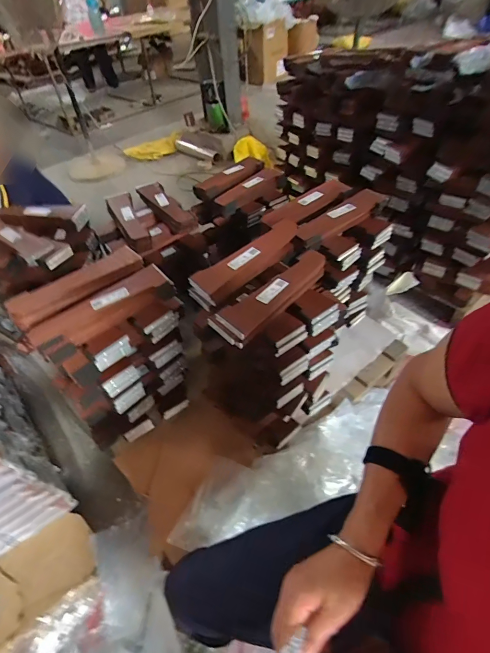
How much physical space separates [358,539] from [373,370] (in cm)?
80.5

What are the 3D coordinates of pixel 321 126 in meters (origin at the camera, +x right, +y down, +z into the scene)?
(0.289, -0.751, 1.331)

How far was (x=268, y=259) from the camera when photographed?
0.84 meters

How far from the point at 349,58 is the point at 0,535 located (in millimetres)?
1699

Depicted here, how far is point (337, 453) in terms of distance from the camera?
969 millimetres

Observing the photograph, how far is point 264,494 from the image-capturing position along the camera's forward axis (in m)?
0.90

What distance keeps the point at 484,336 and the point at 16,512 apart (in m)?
0.98

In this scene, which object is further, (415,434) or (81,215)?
(81,215)

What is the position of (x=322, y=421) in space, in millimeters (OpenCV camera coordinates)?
(220, 271, 1008)

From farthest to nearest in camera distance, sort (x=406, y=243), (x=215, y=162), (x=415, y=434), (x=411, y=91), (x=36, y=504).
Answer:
(x=215, y=162), (x=406, y=243), (x=411, y=91), (x=36, y=504), (x=415, y=434)

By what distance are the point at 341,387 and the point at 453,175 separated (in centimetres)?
71.7

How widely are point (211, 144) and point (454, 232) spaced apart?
1.53 meters

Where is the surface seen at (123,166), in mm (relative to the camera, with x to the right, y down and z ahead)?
(-762, -1005, 2221)

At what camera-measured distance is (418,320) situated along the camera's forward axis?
1.29 metres

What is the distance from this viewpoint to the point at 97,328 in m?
0.73

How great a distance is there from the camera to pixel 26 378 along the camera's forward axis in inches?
50.70

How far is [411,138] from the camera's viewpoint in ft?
3.71

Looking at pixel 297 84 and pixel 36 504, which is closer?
pixel 36 504

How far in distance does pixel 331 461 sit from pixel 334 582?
613mm

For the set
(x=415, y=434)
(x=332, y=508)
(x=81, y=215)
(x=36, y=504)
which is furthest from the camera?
(x=81, y=215)

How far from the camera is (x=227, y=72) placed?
2050 millimetres

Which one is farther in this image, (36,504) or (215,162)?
(215,162)

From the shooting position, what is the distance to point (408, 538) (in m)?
0.42
